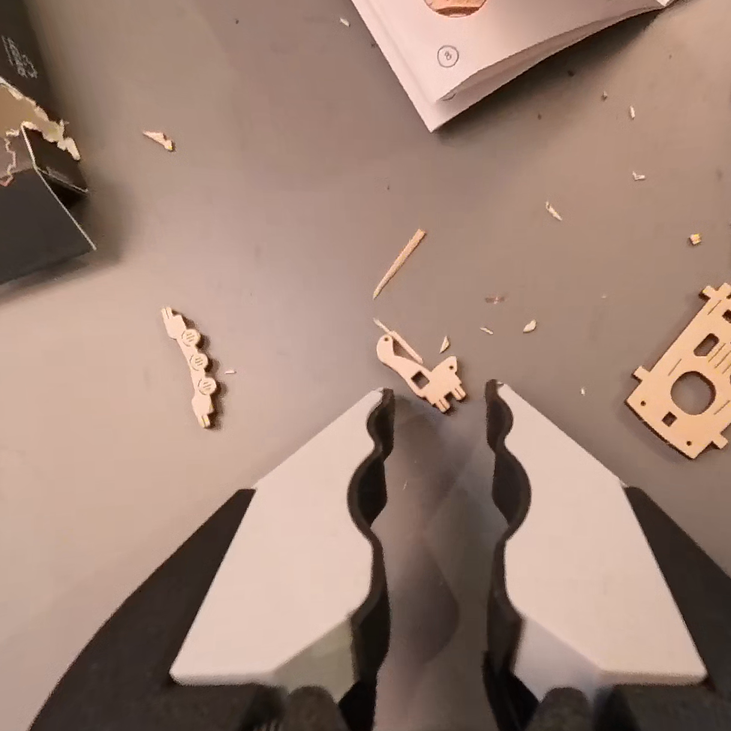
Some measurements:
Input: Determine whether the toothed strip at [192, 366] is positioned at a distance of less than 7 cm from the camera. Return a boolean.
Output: false
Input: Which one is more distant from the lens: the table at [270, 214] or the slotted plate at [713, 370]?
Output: As for the table at [270, 214] and the slotted plate at [713, 370], the farther away is the table.
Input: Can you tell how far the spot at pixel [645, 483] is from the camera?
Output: In this image, the depth of the spot at pixel [645, 483] is roughly 13.3 cm.
